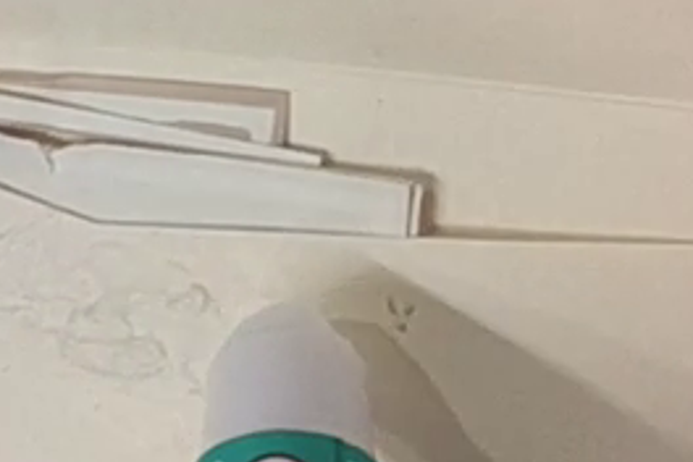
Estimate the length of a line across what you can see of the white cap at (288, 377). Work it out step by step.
Actual size ~ 1.9 cm
Edge pixels: (212, 376), (364, 378)
Size in pixels = sqrt((364 - 212)**2 + (378 - 376)**2) = 152 px
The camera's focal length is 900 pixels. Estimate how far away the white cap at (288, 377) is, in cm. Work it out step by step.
Depth = focal length * actual size / size in pixels = 900 * 1.9 / 152 = 11.2 cm
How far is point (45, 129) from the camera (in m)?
0.150
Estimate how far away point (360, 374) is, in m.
0.111
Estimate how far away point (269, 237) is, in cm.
13.4
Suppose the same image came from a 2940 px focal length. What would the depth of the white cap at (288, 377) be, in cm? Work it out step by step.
Depth = focal length * actual size / size in pixels = 2940 * 1.9 / 152 = 36.8 cm
